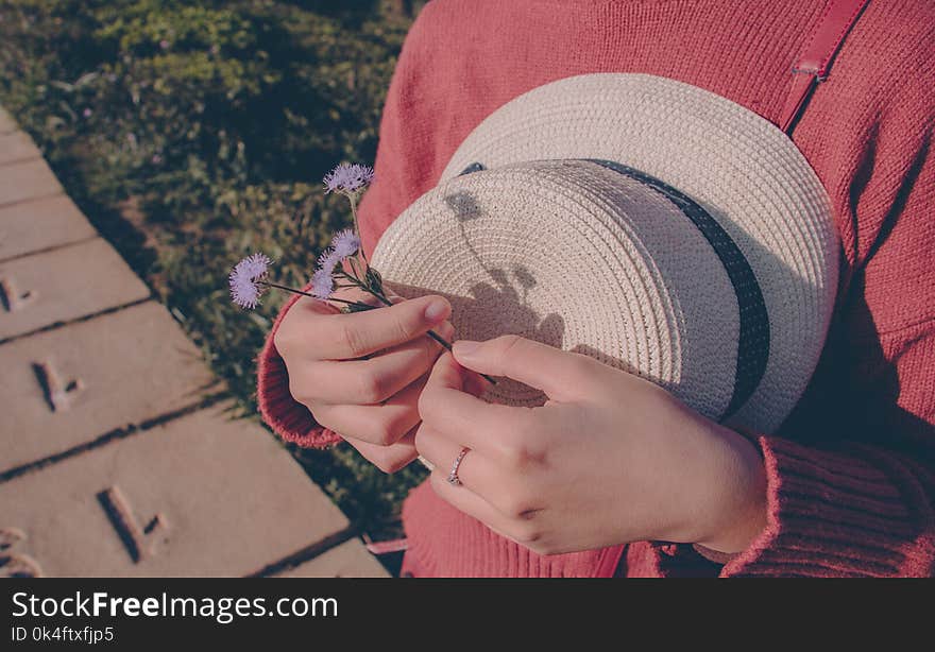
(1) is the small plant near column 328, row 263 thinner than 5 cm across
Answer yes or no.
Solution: No.
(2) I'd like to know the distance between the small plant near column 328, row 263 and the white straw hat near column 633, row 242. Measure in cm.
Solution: 15.1 cm.
